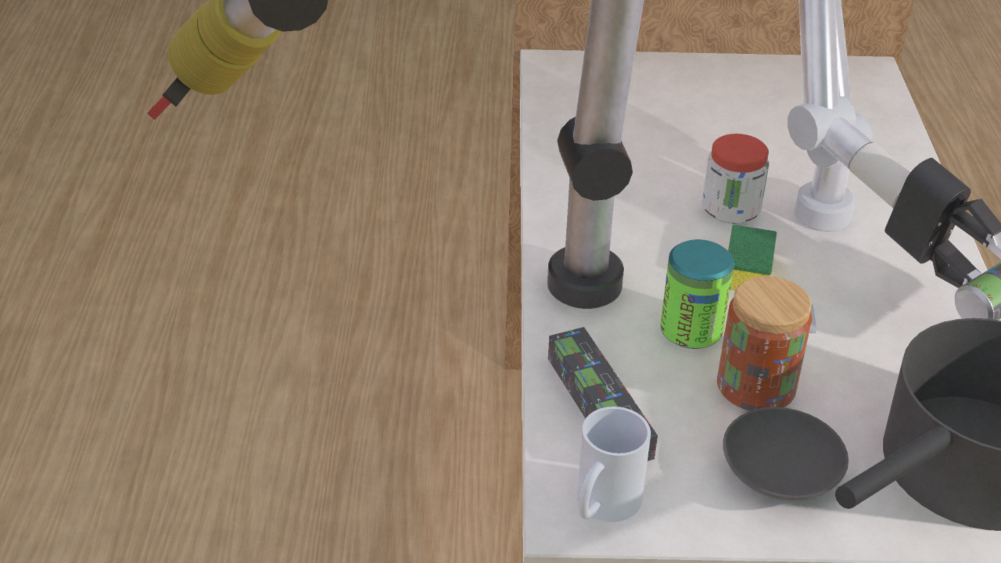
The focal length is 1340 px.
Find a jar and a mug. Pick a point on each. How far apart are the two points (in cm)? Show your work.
Jar: at (736, 178), depth: about 169.7 cm
Mug: at (612, 472), depth: about 130.6 cm
Offset across the image: about 37.0 cm
Depth offset = 169.7 - 130.6 = 39.1 cm
Distance = sqrt(offset across the image^2 + depth offset^2) = sqrt(37.0^2 + 39.1^2) = 53.8 cm
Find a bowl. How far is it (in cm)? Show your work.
Location: (785, 453)
Edge pixels: (722, 441), (846, 466)
Apparent size = sqrt((846 - 722)^2 + (466 - 441)^2) = 126 px
True size: about 12.9 cm
Depth = focal length * true size / apparent size = 1340 * 12.9 / 126 = 137.2 cm
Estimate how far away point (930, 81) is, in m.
3.38
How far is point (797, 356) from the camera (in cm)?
143.1
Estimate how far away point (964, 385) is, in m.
1.49
